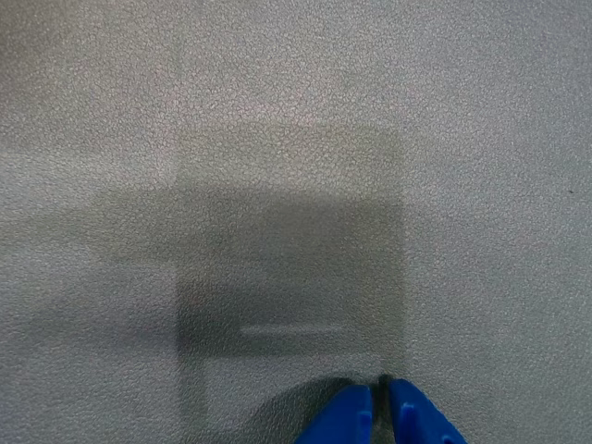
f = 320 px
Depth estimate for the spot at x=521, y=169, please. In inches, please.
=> 3.9in.
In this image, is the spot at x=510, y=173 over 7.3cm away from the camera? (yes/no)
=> Yes.
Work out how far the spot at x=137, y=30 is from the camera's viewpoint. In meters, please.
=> 0.091m.
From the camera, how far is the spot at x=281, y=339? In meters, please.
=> 0.093m.
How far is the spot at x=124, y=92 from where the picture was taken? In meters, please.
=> 0.091m.
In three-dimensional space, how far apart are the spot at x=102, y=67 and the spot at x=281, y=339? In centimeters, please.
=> 9.2cm.
